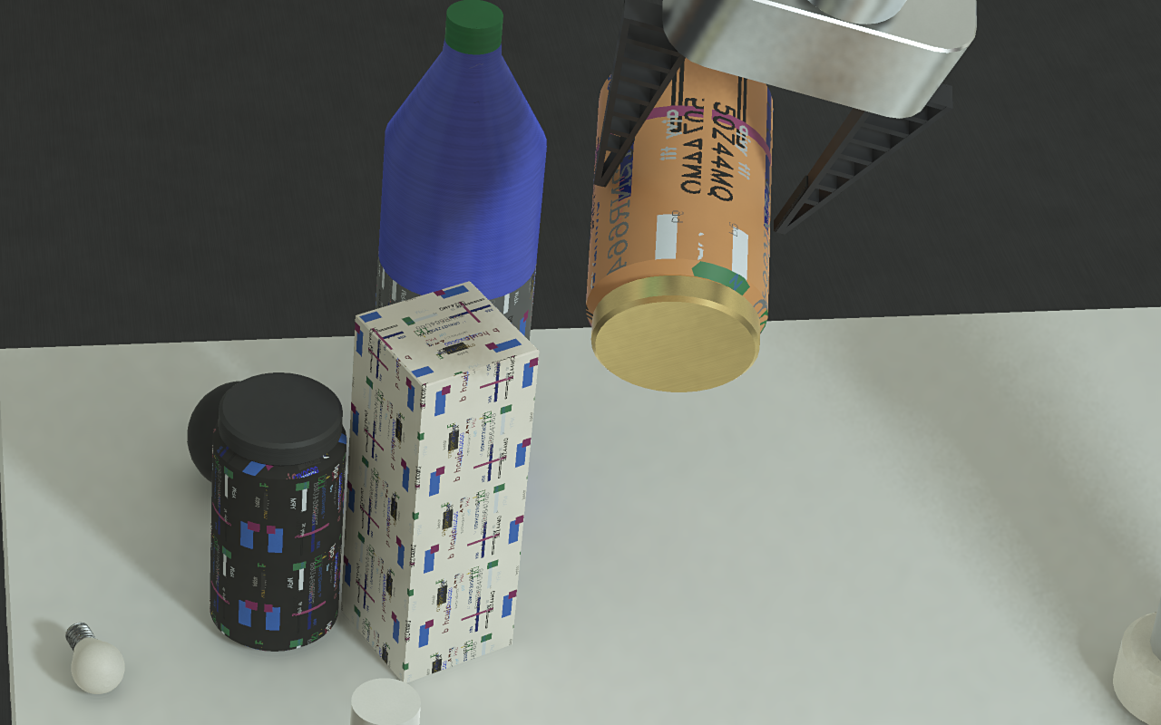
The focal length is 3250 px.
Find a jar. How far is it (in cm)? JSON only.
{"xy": [685, 236], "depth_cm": 146.8}
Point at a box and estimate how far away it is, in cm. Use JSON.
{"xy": [436, 478], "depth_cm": 167.5}
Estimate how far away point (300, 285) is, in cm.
330.7
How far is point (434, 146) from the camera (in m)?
1.727
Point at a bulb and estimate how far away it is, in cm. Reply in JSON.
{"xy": [93, 661], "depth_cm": 171.0}
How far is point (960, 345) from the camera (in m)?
2.046
